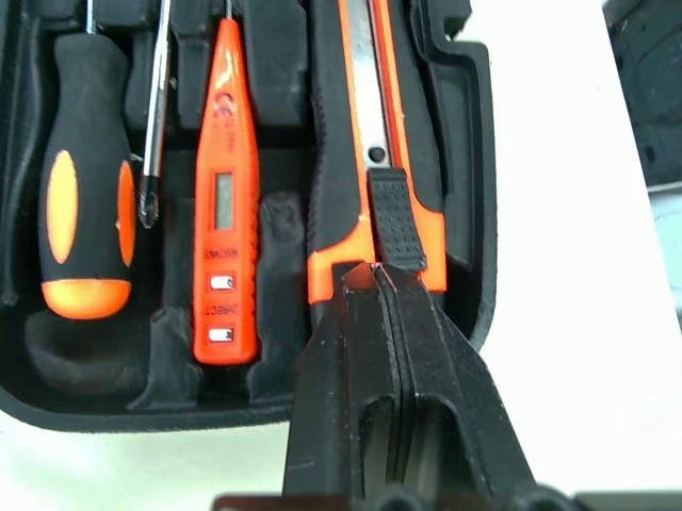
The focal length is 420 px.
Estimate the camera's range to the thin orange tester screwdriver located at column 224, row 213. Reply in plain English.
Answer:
About 0.120 meters from the camera.
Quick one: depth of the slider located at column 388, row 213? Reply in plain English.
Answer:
Looks like 0.113 meters.
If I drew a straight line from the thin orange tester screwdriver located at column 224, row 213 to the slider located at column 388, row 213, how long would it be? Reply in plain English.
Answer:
Roughly 0.046 meters.
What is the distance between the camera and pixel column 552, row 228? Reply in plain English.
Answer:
The camera is 0.148 meters from pixel column 552, row 228.
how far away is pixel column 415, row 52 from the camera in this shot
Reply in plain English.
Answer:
Its depth is about 0.133 meters.
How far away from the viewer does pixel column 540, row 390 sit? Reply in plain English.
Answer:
Somewhere near 0.137 meters.
